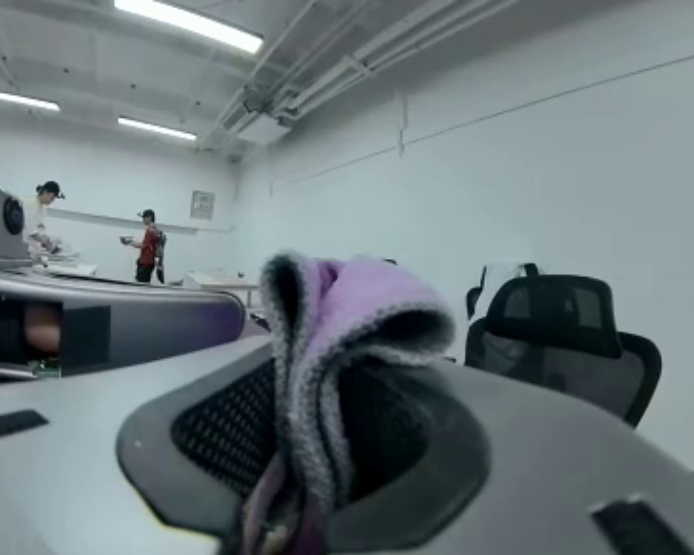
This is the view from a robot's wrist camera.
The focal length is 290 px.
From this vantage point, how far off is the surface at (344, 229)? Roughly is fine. Depth: 111 in.
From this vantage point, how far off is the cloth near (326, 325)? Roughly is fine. Depth: 3 in.
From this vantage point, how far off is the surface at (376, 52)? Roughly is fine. Depth: 70 in.
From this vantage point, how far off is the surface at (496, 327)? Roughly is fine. Depth: 31 in.
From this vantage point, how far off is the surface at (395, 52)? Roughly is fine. Depth: 67 in.
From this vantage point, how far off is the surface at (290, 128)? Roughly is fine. Depth: 131 in.
